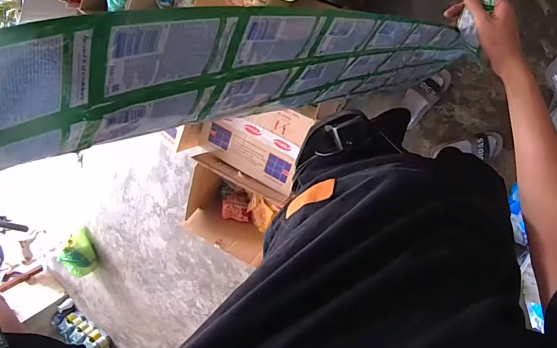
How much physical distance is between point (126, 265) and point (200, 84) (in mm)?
2526

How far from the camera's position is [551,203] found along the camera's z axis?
35.6 centimetres

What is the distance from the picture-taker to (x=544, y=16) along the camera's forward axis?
1070mm

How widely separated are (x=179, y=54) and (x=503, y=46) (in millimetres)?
409

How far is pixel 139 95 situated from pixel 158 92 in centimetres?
1.2

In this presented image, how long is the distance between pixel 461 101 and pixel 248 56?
129.7 centimetres

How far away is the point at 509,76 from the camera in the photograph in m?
0.411

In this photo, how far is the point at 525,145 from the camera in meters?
0.400

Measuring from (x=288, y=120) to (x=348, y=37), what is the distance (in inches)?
38.30

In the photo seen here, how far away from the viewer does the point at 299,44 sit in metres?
0.264

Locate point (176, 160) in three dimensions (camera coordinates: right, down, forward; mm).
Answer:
(-548, -63, 1979)

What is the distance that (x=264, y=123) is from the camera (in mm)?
1318

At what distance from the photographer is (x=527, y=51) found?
1125 mm

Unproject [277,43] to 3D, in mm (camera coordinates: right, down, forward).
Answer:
(-3, -86, 243)

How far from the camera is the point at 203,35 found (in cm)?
19.2

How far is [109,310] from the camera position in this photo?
2.587 m

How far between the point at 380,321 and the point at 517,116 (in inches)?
12.84

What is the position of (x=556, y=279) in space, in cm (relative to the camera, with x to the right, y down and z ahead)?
(27.8, 11.9, 30.4)

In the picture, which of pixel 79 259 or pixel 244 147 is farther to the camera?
pixel 79 259
